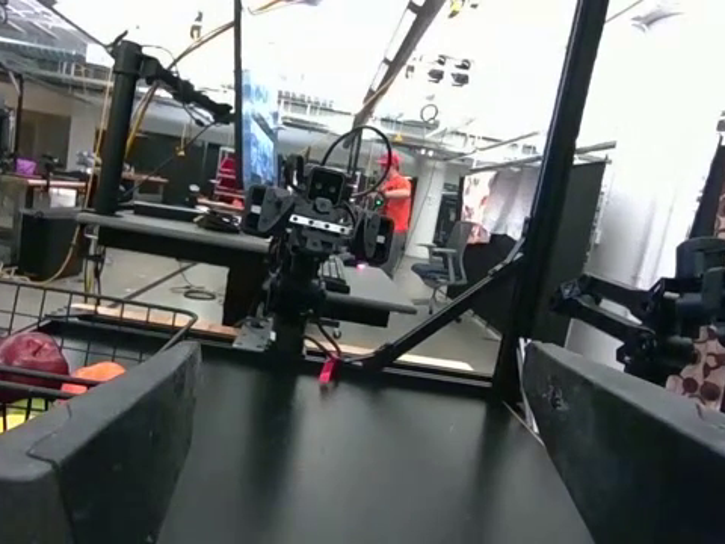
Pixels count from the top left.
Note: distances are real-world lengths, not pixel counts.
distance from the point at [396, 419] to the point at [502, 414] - 18.3cm
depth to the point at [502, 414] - 72.6cm
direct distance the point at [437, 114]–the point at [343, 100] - 102.7cm
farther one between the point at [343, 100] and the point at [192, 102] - the point at [343, 100]
